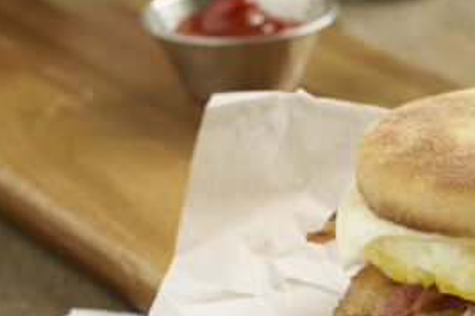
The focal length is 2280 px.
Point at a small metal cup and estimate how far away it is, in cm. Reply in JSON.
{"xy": [243, 50], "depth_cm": 80.8}
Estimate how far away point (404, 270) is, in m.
0.621
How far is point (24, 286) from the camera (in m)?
0.702
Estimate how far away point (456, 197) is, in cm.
59.8
